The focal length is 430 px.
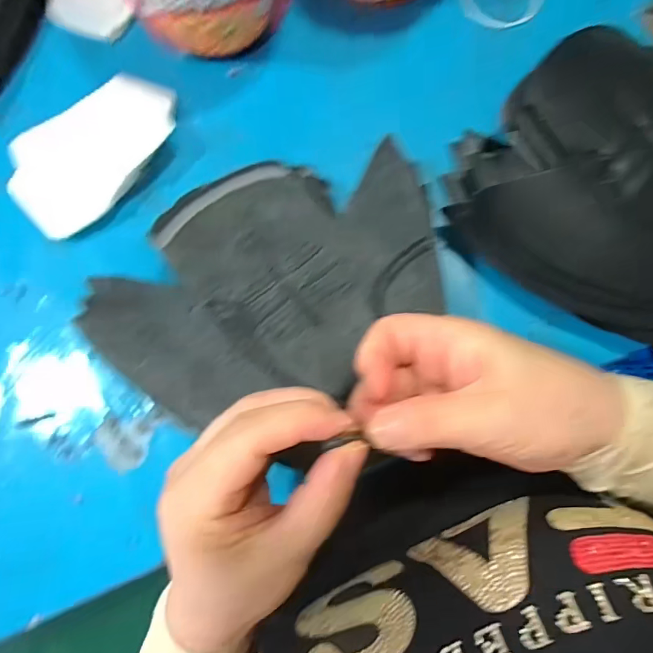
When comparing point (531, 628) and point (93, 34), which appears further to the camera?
point (93, 34)

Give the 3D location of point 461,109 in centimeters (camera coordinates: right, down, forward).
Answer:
(10.5, -16.6, 33.8)

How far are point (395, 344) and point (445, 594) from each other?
0.380 feet

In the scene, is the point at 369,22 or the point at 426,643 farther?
the point at 369,22

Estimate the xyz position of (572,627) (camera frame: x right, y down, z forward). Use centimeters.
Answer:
(9.5, 11.6, 14.8)

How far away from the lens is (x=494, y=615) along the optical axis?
0.164 m

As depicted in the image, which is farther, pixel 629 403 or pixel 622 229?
pixel 622 229

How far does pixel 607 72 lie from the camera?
0.264 m

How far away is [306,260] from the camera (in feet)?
0.861

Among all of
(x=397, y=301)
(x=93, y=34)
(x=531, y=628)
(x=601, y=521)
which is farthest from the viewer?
(x=93, y=34)

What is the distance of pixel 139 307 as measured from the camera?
0.870ft

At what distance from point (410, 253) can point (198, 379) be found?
0.468 feet

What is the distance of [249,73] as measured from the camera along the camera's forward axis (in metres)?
0.323

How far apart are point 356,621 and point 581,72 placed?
0.334m

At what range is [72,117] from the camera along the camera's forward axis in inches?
11.67

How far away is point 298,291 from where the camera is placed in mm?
259

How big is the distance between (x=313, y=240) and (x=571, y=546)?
207 mm

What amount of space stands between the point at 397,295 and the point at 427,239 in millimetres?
38

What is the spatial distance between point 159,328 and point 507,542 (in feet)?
0.709

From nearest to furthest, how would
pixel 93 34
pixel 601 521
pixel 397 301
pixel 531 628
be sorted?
pixel 531 628 → pixel 601 521 → pixel 397 301 → pixel 93 34

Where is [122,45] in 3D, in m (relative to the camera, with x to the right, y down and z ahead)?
(-0.133, -0.184, 0.319)

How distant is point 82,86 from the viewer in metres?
0.321

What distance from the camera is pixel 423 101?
34.2 centimetres
